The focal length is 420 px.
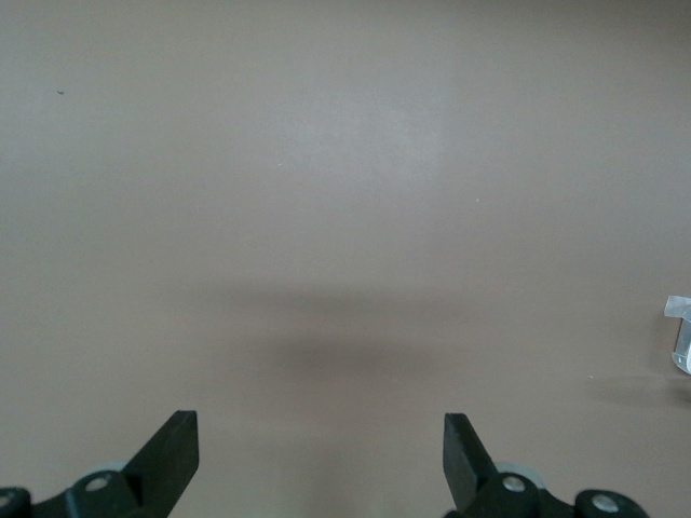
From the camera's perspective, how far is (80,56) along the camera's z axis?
0.556 m

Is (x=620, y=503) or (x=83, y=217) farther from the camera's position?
(x=83, y=217)

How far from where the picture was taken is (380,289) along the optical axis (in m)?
0.591

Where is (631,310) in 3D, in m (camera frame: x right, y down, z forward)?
(0.400, 0.066, 0.588)

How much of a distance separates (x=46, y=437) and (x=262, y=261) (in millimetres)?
436

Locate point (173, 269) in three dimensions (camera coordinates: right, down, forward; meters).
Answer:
(-0.250, 0.008, 0.594)

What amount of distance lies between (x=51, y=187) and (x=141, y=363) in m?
0.280

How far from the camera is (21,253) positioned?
0.595 metres

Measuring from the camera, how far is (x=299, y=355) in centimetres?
60.7

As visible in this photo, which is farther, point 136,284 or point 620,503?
point 136,284

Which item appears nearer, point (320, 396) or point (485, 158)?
point (485, 158)

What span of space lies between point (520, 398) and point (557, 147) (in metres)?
0.359

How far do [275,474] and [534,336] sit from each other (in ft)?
1.435

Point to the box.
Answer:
(680, 334)

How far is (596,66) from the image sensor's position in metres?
0.543

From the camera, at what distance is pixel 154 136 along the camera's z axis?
0.568 m

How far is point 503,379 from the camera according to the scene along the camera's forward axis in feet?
1.986

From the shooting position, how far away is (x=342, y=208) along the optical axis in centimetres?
57.7
